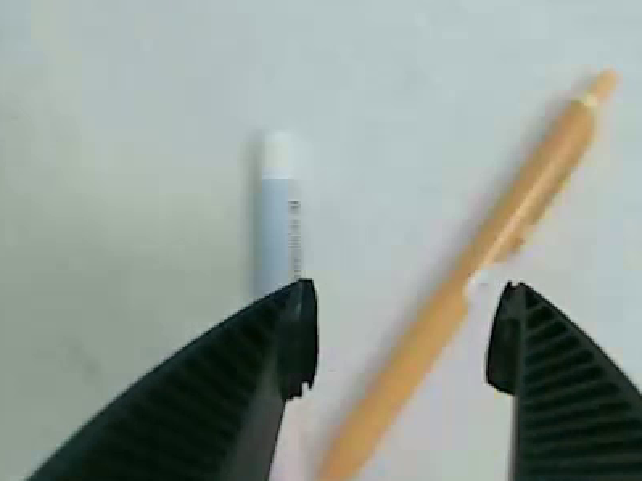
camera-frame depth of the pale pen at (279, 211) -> 21.1 centimetres
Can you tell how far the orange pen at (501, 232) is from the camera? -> 20.2 centimetres
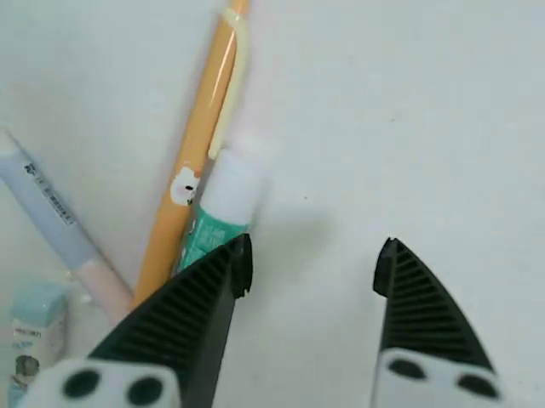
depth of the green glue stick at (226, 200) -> 13.7 centimetres
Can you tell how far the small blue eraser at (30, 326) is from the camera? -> 15.7 centimetres
